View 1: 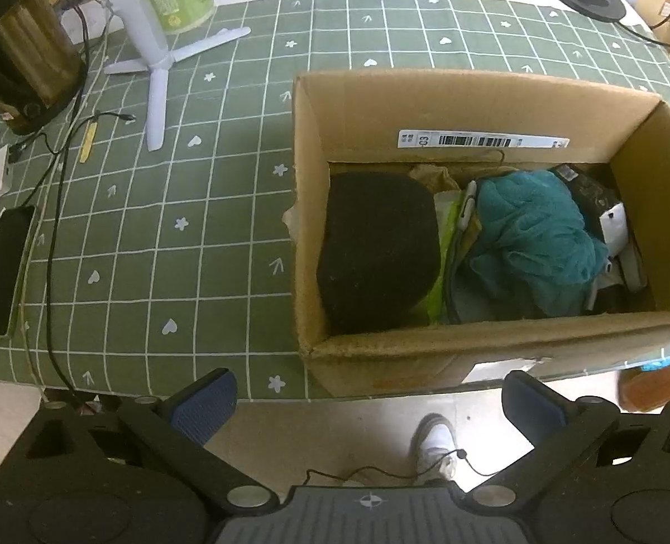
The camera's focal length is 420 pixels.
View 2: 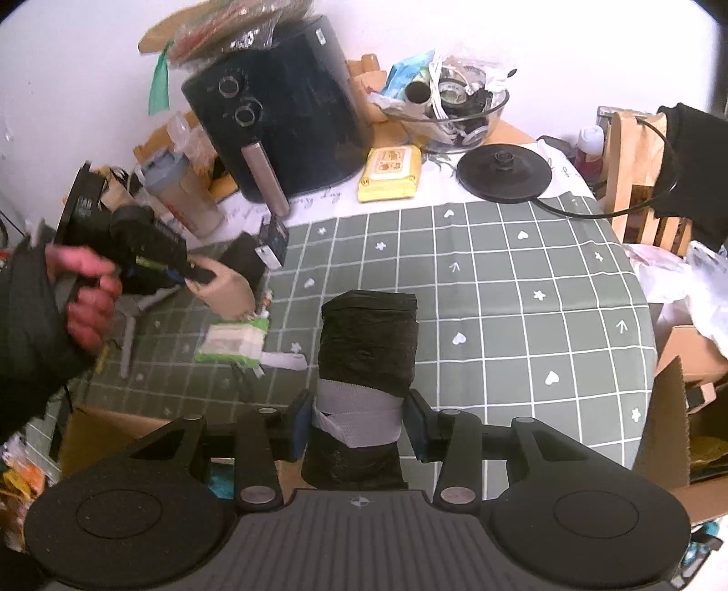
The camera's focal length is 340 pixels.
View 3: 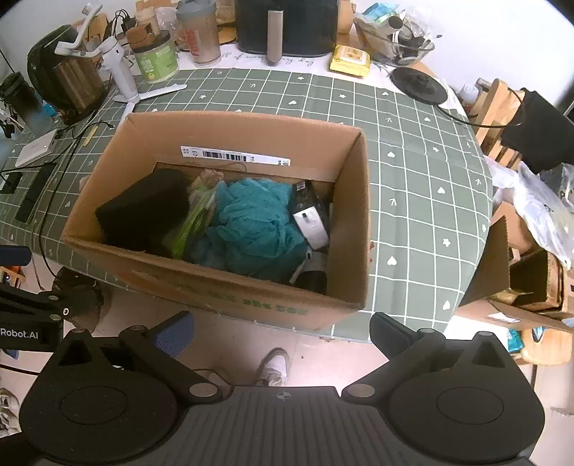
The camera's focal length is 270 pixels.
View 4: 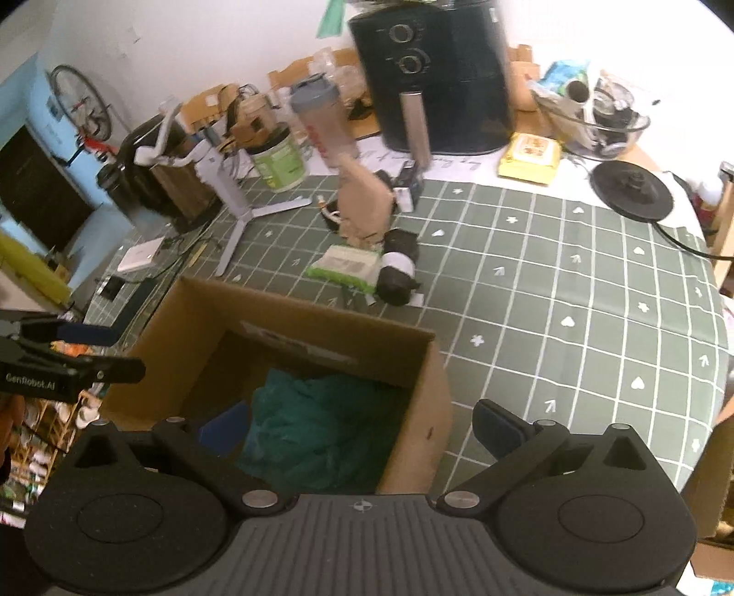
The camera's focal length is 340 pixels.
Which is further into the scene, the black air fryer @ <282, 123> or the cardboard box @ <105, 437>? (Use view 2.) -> black air fryer
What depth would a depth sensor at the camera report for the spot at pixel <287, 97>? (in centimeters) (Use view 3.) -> 48.3
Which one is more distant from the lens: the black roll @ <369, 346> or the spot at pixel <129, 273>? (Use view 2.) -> spot at pixel <129, 273>
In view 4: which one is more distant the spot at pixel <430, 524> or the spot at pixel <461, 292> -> spot at pixel <461, 292>
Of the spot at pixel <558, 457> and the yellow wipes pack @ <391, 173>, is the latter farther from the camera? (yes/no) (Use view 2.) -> yes
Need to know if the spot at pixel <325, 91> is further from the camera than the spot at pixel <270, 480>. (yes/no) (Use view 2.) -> yes
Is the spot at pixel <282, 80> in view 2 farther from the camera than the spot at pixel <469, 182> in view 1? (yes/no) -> yes
